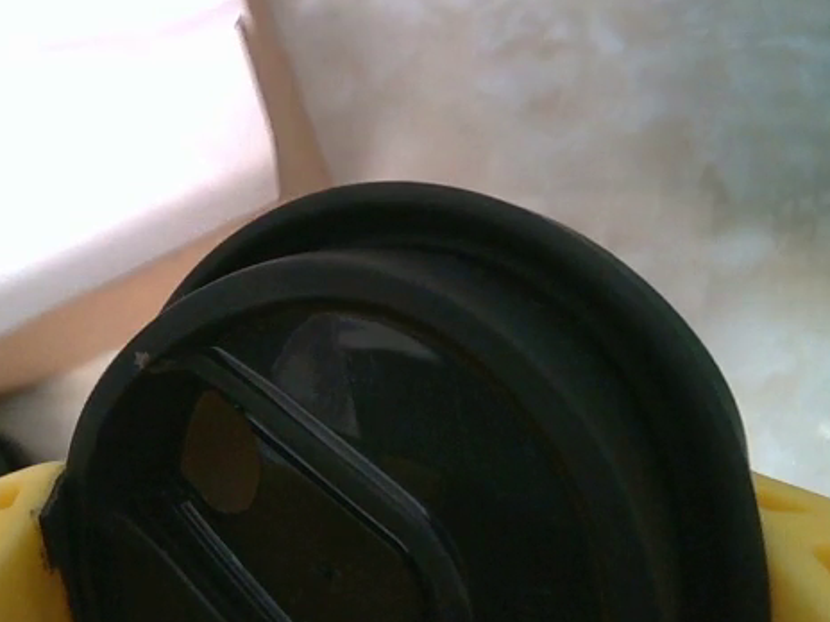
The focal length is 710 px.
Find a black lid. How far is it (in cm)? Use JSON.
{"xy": [414, 431], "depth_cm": 7.3}
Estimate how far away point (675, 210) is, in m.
0.212
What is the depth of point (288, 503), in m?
0.079
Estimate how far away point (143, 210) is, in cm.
24.1
